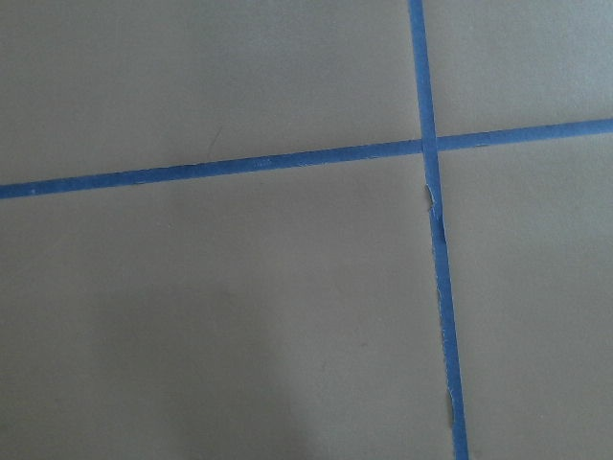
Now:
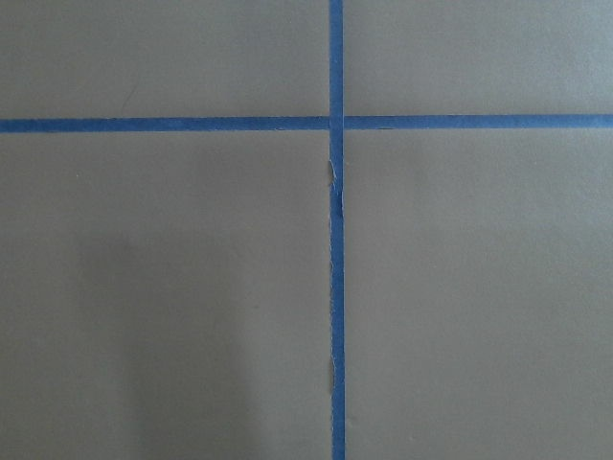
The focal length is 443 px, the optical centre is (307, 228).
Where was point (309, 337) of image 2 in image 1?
[423, 371]
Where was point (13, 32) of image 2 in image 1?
[90, 85]
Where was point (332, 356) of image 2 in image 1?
[449, 389]
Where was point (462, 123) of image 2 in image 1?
[560, 132]
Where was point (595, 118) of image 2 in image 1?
out of view
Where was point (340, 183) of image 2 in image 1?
[439, 207]
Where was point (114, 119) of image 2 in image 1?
[201, 164]
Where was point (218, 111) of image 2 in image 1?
[307, 145]
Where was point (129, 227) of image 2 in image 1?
[226, 274]
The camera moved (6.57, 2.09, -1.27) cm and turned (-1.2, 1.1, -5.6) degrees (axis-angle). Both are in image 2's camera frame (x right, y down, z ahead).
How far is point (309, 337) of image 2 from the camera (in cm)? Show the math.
In image 1: (423, 371)
Lens distortion: small
Corrected for the turn = (423, 371) rotated by (1.2, -1.1, 5.6) degrees = (399, 370)
Disparity in x = 399 − 309 = 90 px
Pixels from centre = 399 − 307 = 92 px
Depth = (focal length × move right − pixels from centre × move ahead) ÷ disparity = (443 × 6.57 − 92 × (-1.27)) ÷ 90 = (2910.51 − (-116.84)) ÷ 90 = 3027.35 ÷ 90 = 33.6 cm
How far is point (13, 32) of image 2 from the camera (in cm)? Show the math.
In image 1: (90, 85)
Lens distortion: small
Corrected for the turn = (90, 85) rotated by (1.2, -1.1, 5.6) degrees = (93, 52)
Disparity in x = 93 − 13 = 80 px
Pixels from centre = 93 − 307 = -214 px
Depth = (focal length × move right − pixels from centre × move ahead) ÷ disparity = (443 × 6.57 − (-214) × (-1.27)) ÷ 80 = (2910.51 − 271.78) ÷ 80 = 2638.73 ÷ 80 = 33.0 cm
